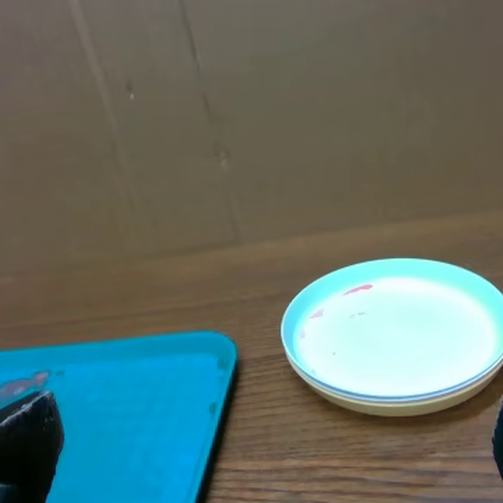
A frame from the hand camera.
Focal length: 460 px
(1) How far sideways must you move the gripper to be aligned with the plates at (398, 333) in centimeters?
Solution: right 10.4
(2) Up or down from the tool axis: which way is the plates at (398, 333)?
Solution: down
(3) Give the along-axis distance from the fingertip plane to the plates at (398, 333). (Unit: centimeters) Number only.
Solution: 25.2
